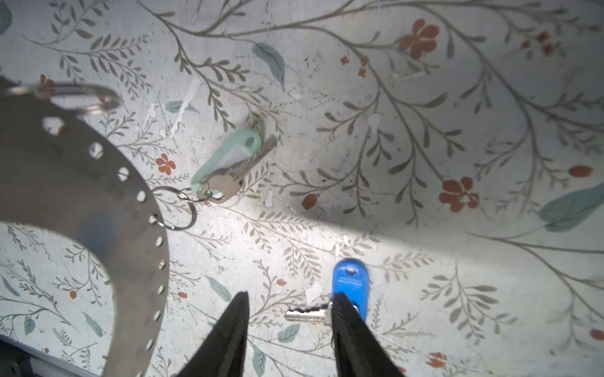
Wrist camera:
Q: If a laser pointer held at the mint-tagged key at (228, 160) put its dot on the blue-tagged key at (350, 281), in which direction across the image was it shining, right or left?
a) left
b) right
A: b) right
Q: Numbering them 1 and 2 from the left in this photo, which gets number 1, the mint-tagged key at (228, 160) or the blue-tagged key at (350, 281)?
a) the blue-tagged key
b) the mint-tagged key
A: b) the mint-tagged key
